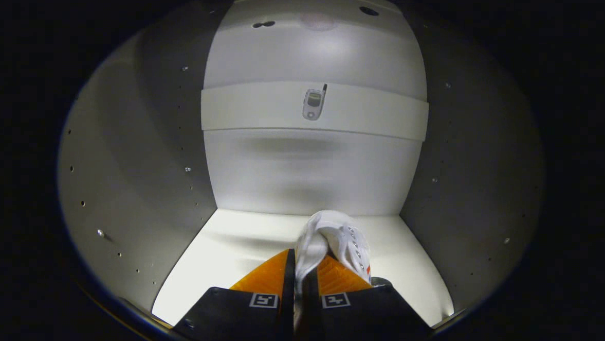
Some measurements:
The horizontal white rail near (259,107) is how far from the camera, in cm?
~21.3 cm
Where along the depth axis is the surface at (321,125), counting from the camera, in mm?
~222 mm
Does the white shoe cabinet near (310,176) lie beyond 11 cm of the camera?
Yes
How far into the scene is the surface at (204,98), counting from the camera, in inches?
~8.0 in
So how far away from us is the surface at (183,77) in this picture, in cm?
~14.7 cm
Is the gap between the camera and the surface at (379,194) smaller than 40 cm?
Yes
